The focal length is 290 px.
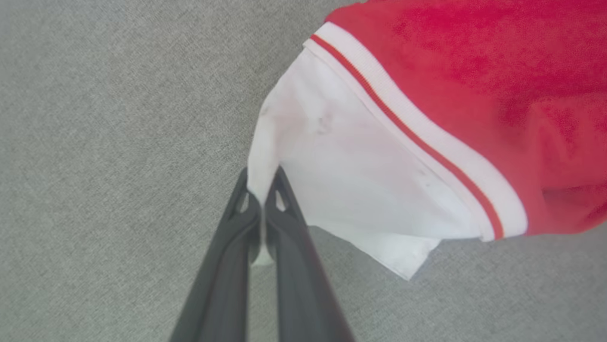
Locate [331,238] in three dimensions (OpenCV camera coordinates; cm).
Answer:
(1.5, 3.7, 16.6)

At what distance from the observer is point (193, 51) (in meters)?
0.165

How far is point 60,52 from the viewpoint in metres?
0.175

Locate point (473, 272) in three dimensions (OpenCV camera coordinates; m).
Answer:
(0.092, 0.055, 0.168)

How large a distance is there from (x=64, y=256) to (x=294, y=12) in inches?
8.35

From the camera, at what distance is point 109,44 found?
0.170m

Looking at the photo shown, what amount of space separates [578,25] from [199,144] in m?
0.213

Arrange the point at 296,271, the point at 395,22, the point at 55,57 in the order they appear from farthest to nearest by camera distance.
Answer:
the point at 55,57, the point at 395,22, the point at 296,271

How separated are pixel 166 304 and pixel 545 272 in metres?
0.218

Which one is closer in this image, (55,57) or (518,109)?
(518,109)

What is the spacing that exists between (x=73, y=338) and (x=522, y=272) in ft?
0.911

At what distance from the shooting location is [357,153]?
0.483 ft

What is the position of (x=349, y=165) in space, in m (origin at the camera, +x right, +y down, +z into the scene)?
(0.022, -0.003, 0.146)

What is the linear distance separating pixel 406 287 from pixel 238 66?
0.157m

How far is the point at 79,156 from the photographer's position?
0.570 feet

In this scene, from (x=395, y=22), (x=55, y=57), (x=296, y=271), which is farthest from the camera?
(x=55, y=57)

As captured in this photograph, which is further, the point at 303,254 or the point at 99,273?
the point at 99,273

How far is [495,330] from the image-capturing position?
174mm

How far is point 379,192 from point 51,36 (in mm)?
237

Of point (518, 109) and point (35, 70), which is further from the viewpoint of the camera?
point (35, 70)

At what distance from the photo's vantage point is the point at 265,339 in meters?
0.168

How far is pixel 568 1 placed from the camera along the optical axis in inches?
5.77

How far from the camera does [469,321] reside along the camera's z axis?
17.2cm
